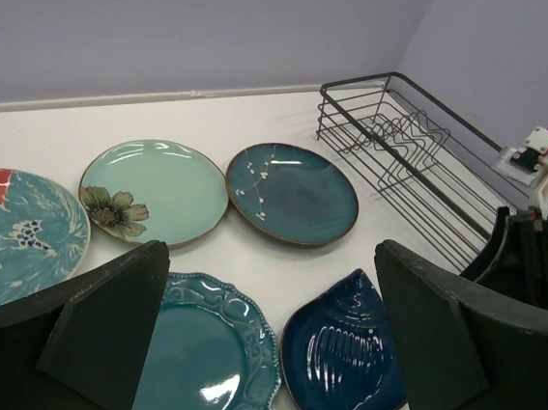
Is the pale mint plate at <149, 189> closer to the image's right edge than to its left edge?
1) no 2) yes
1

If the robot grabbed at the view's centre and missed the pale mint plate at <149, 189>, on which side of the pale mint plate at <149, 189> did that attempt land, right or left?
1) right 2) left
1

